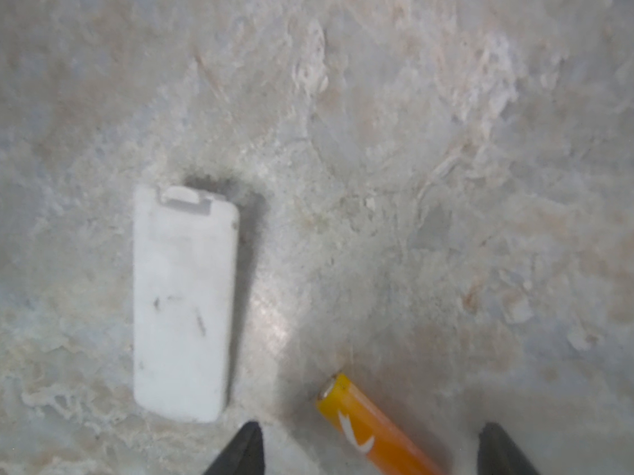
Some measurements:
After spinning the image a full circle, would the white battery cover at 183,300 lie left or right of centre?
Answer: left
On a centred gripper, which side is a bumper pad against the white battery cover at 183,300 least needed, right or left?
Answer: right
